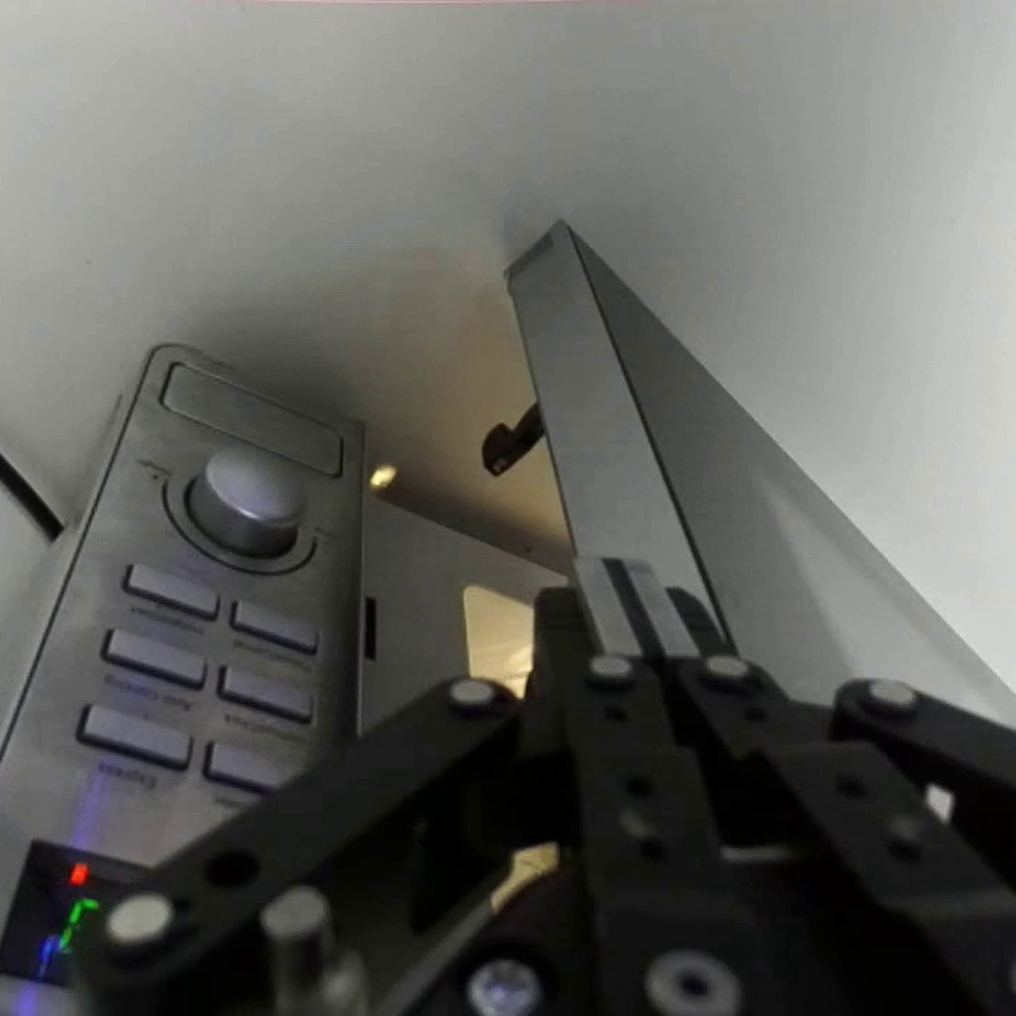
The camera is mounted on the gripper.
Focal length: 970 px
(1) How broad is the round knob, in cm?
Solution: ~3.0 centimetres.
